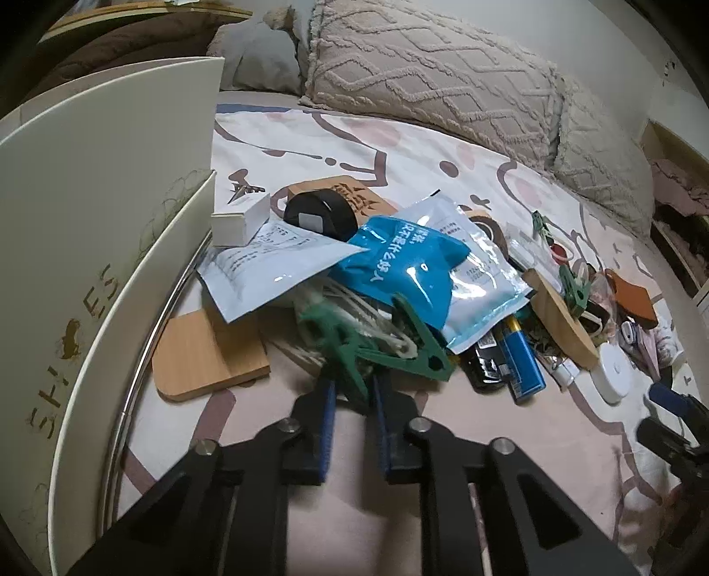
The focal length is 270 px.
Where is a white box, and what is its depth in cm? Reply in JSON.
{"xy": [237, 220], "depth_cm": 12.4}
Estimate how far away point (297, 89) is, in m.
0.530
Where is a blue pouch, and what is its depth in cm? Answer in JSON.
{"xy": [407, 258], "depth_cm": 13.1}
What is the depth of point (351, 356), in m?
0.102
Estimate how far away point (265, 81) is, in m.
0.496
